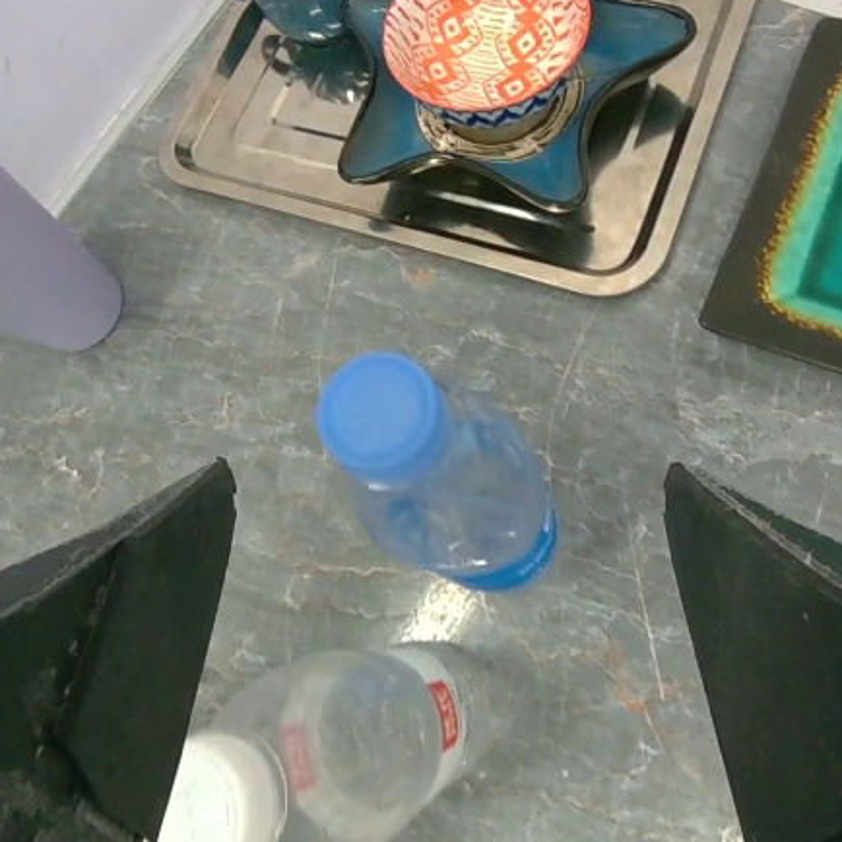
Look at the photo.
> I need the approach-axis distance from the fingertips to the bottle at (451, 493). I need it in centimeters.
3.6cm.
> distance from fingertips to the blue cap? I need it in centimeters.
4.7cm.
